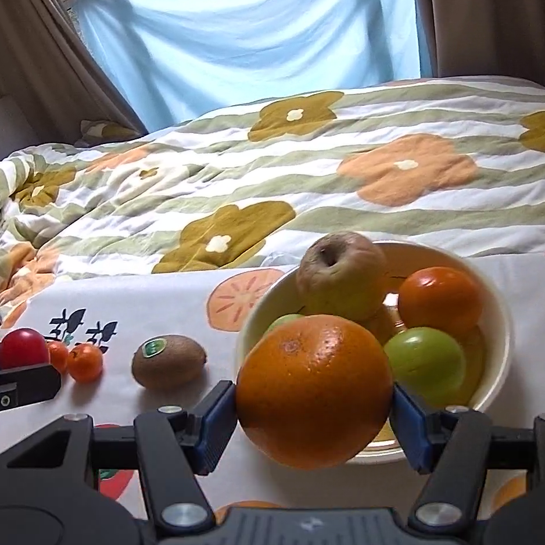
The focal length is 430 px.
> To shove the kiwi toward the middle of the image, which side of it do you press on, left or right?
left
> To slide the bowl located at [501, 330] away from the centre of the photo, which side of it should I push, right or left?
left
